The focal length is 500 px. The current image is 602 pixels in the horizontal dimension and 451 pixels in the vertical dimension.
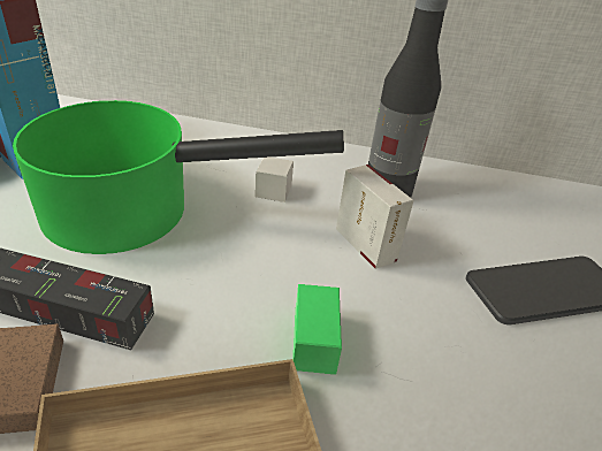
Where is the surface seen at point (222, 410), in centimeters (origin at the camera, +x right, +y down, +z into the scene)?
(-6.0, 14.0, 37.3)

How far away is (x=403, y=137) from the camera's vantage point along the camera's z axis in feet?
1.866

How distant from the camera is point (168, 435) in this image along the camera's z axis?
352mm

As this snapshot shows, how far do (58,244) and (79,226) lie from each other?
4.9 centimetres

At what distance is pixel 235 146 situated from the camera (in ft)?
1.628

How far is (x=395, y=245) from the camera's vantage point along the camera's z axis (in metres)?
0.517

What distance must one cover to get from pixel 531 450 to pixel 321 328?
0.172 m

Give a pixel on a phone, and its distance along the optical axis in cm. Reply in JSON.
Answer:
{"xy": [547, 290], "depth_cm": 50.9}

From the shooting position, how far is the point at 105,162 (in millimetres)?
615

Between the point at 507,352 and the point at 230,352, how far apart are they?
23.8 cm

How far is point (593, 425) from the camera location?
0.403m

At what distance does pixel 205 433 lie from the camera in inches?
14.05

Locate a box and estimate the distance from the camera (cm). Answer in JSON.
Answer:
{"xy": [0, 381], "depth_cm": 34.9}

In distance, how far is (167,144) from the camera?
58.3 cm

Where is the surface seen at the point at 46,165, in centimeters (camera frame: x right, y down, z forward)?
(-29.3, -7.0, 55.5)

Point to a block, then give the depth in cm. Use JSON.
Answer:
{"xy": [274, 178], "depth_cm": 58.8}
